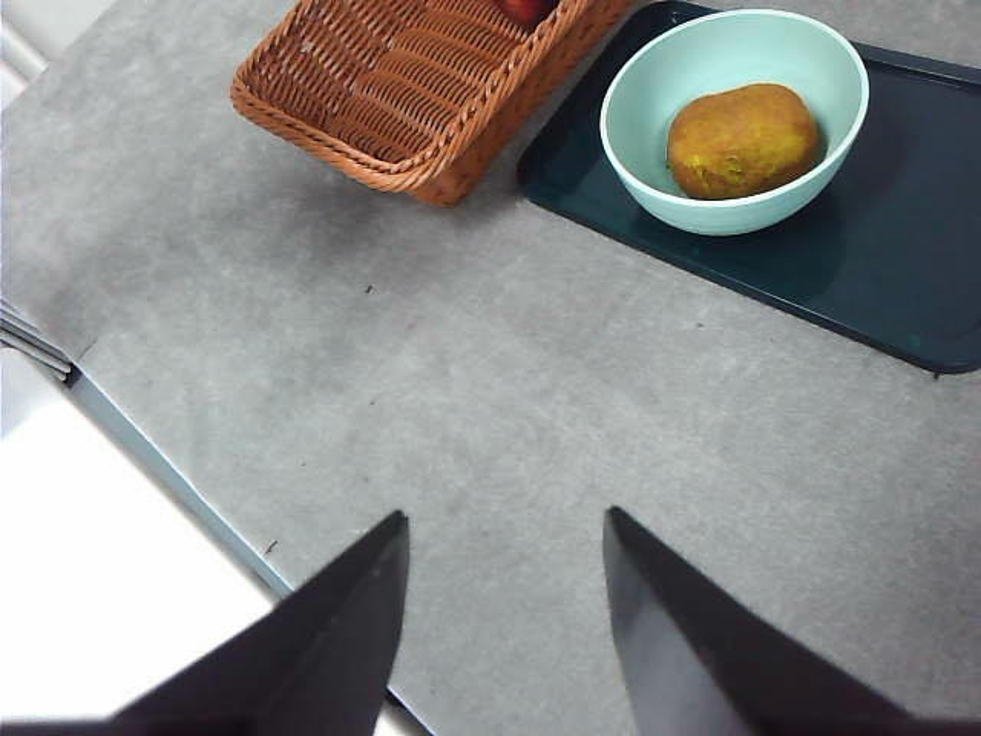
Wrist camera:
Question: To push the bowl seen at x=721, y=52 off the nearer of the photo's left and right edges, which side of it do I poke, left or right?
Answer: Left

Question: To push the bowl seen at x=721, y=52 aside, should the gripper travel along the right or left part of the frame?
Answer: Right

